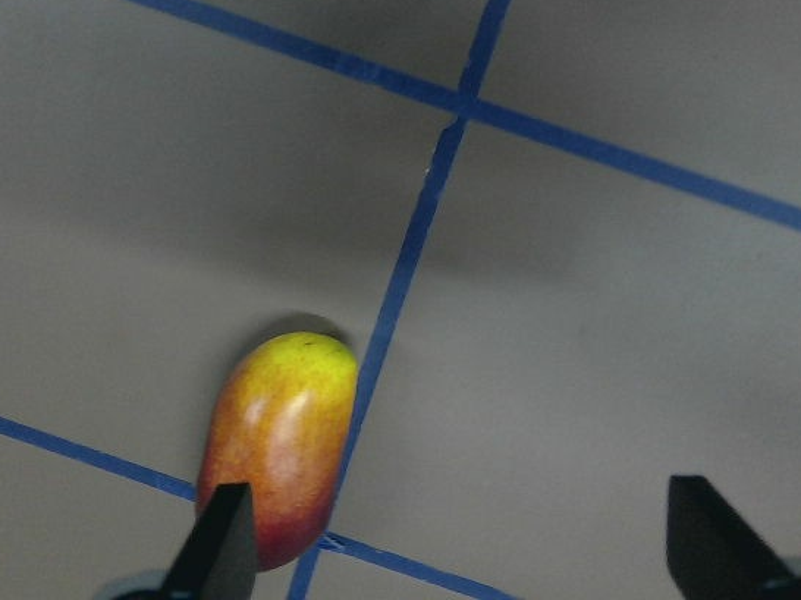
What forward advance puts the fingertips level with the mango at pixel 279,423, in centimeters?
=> 12.6
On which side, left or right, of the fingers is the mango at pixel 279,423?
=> left
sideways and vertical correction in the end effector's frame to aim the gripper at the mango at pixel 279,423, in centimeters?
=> left 6.6; down 3.0
